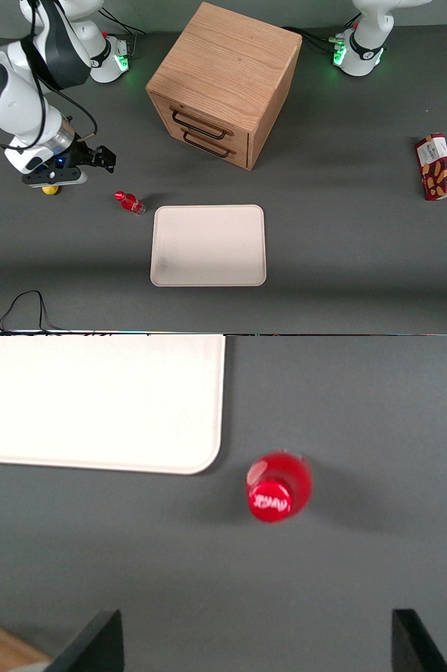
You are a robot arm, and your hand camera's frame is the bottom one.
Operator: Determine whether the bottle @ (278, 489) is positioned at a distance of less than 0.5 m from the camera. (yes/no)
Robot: Yes
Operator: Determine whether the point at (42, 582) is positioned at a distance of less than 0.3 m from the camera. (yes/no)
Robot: No
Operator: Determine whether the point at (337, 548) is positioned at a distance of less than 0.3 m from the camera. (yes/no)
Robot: No
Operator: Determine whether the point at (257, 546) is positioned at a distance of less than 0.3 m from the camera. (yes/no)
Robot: No
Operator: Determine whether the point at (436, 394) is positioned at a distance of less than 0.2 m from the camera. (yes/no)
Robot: No
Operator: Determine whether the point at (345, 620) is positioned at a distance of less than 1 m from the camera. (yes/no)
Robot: Yes
